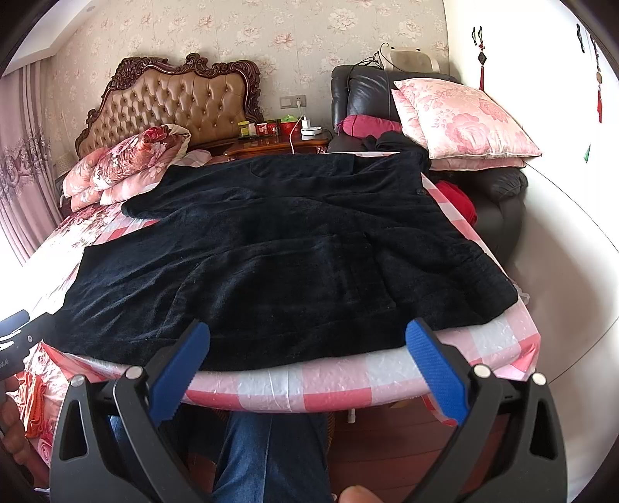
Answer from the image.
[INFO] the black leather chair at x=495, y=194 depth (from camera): 73.0 cm
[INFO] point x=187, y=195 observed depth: 50.2 cm
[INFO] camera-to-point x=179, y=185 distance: 56.1 cm
